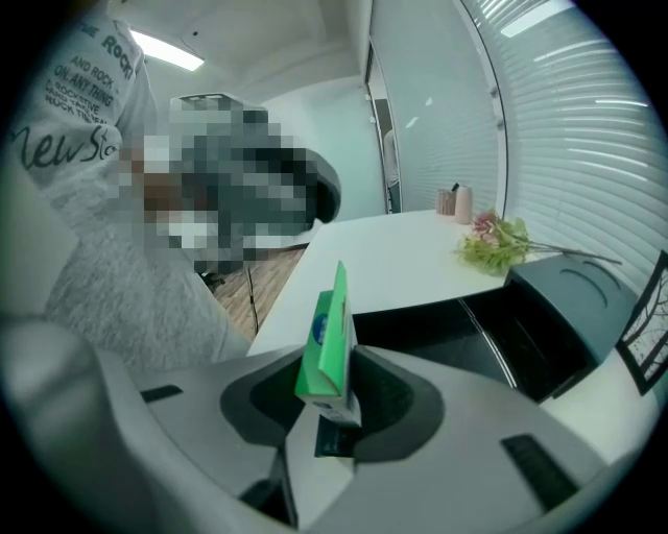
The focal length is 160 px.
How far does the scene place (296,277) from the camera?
0.36 meters

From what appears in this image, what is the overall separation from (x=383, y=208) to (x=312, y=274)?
2219 mm

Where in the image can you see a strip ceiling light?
(168, 49)

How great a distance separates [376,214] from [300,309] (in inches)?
91.02

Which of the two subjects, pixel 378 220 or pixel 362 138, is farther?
pixel 362 138

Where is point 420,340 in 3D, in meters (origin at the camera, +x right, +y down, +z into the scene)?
(0.115, 0.100, 0.189)

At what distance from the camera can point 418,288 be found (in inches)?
9.77

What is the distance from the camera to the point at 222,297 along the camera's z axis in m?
1.76

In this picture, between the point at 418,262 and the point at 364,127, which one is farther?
the point at 364,127

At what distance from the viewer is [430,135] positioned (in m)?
0.59

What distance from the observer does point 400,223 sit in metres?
0.56

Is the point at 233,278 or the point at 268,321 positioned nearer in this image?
the point at 268,321

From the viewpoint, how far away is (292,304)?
28.4 cm

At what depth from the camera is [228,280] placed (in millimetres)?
2181

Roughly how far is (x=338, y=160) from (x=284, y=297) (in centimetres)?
230.8

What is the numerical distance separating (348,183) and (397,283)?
2.24m

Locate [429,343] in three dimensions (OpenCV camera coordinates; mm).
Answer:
(127, 104, 184)

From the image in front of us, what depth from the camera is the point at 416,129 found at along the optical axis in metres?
0.70
